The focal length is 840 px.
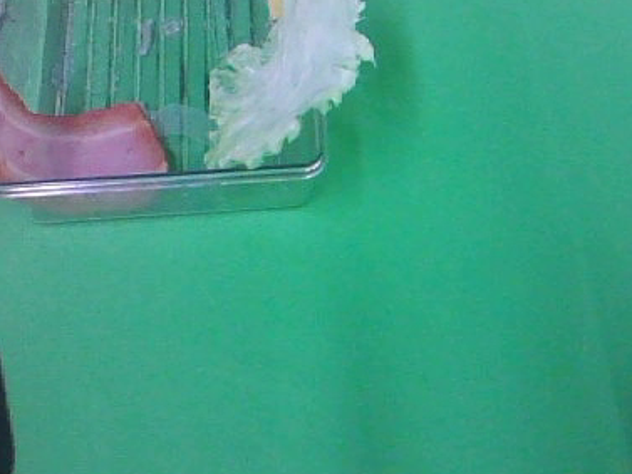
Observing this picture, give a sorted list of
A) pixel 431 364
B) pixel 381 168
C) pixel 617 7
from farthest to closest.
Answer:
pixel 617 7 → pixel 381 168 → pixel 431 364

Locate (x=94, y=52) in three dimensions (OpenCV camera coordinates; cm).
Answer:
(-10.3, -8.6, 38.4)

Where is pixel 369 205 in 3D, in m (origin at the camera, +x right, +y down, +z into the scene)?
(0.023, -0.014, 0.359)

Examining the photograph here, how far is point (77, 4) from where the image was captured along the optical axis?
394mm

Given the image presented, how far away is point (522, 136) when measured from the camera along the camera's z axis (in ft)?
1.22

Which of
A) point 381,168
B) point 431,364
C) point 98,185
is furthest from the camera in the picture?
point 381,168

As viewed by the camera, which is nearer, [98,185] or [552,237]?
[98,185]

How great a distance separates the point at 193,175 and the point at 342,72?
68 millimetres

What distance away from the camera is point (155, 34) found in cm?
38.8

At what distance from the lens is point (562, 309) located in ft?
1.13

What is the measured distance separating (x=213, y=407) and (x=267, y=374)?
2.4cm

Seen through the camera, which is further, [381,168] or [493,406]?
[381,168]

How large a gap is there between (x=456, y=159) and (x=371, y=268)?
6.4 centimetres

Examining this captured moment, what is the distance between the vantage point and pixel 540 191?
362 mm

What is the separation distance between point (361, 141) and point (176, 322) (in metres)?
0.11

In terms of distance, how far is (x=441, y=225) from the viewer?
35.6cm

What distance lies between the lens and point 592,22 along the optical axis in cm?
39.3

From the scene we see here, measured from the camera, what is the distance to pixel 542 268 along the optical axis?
0.35 m

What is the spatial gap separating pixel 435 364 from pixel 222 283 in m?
0.09

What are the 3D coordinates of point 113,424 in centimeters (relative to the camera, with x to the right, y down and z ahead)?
(-7.7, 7.1, 32.7)

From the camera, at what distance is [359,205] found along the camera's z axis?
35.9 centimetres

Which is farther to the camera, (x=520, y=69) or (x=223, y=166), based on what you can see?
(x=520, y=69)

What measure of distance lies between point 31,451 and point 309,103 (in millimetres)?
168
